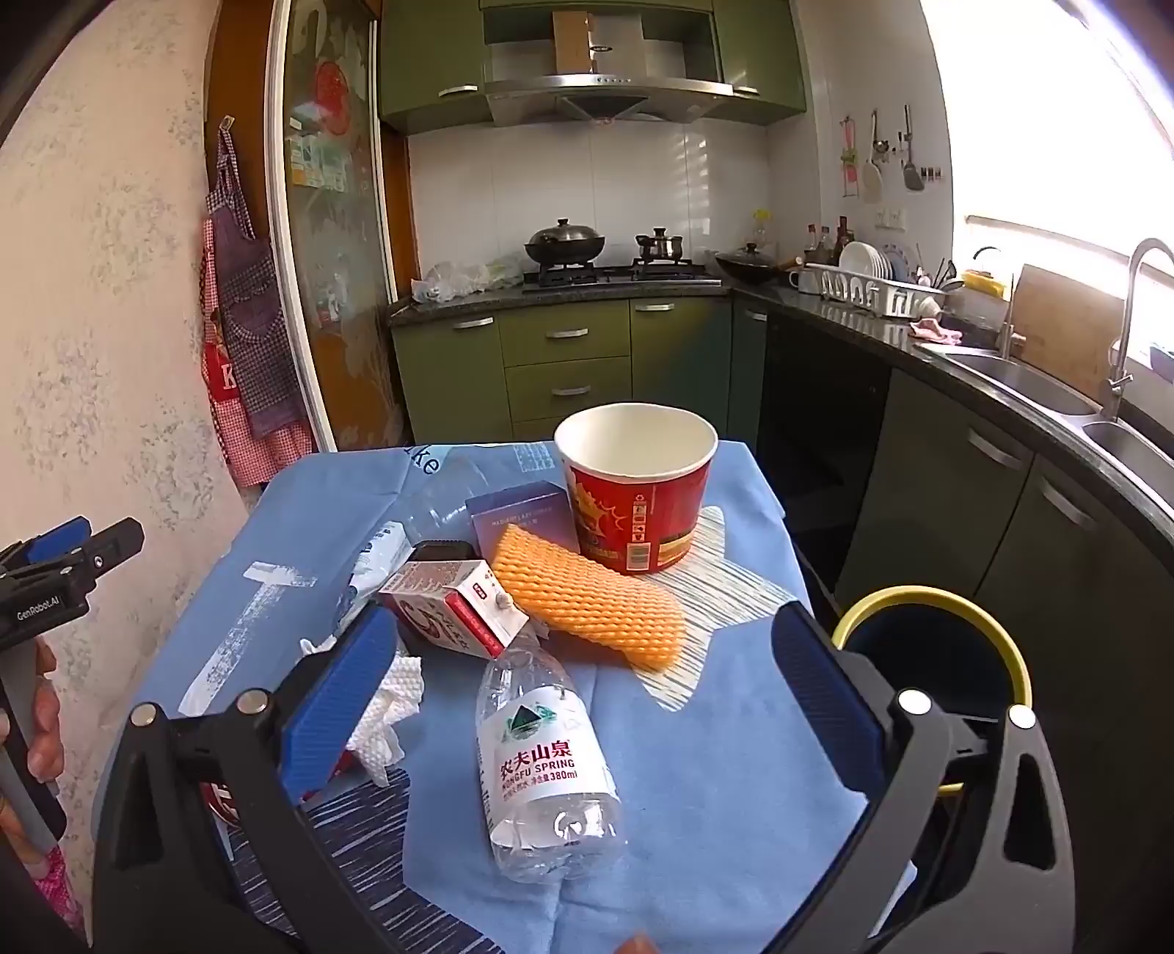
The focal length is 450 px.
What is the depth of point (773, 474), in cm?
143.7
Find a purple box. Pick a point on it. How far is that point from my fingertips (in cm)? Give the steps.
Where the fingertips would meet: at (586, 605), depth ≈ 12.9 cm
Purple box: at (540, 505), depth ≈ 35.0 cm
Forward = object depth - fingertip depth = 35.0 - 12.9 = 22.1 cm
Right of the fingertips ≈ -3.4 cm
Down from the fingertips ≈ -1.8 cm
Straight-line distance = sqrt(forward^2 + right^2 + down^2) = sqrt(22.1^2 + (-3.4)^2 + (-1.8)^2) = 22.4 cm
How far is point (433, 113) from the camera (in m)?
1.28
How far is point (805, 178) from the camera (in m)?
1.45
